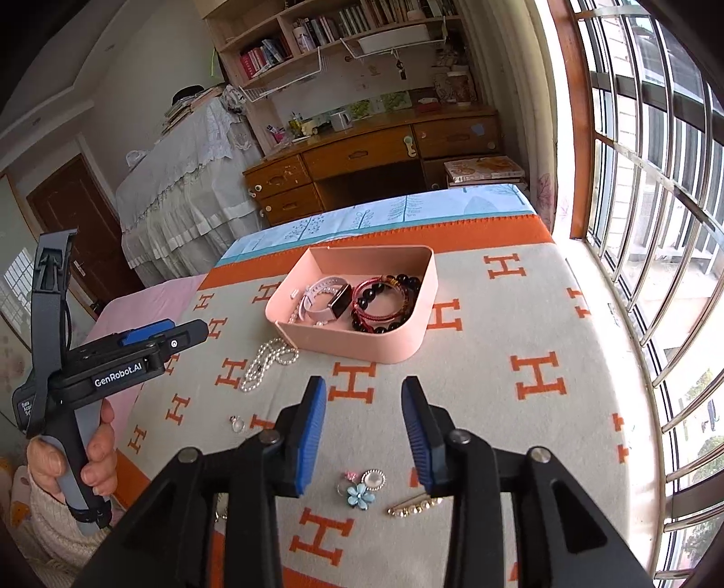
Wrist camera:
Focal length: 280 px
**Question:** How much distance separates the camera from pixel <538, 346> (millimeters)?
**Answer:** About 219 millimeters

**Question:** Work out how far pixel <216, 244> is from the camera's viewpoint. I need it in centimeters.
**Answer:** About 139.9 centimeters

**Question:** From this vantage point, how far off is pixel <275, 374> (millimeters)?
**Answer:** About 300 millimeters

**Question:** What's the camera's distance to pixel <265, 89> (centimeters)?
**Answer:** About 115.1 centimeters

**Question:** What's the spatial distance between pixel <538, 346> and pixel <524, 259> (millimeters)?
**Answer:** About 130 millimeters

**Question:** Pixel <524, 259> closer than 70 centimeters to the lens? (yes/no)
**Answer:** Yes

